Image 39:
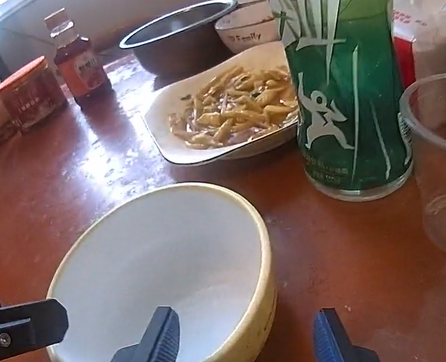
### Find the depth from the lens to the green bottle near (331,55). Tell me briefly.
It's about 148mm away.

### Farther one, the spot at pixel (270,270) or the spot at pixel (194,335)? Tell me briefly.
The spot at pixel (194,335) is more distant.

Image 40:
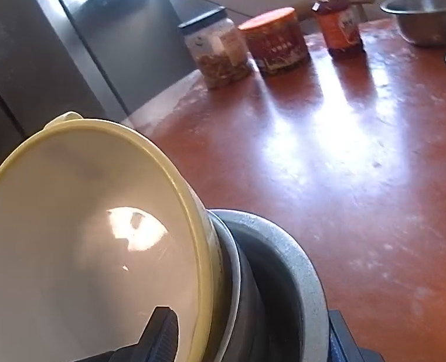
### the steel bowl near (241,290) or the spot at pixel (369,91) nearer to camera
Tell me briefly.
I'd say the steel bowl near (241,290).

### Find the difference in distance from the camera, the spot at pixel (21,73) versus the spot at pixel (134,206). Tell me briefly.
The spot at pixel (21,73) is 911mm farther back.

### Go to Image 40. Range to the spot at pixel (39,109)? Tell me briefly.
Somewhere near 1151mm.

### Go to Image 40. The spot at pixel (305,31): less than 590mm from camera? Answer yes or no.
No

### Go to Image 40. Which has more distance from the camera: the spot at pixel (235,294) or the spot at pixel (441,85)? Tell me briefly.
My answer is the spot at pixel (441,85).

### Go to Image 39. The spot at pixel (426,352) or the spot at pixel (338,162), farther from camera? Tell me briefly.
The farther one is the spot at pixel (338,162).

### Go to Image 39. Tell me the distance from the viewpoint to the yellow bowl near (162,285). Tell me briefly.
The camera is 182mm from the yellow bowl near (162,285).

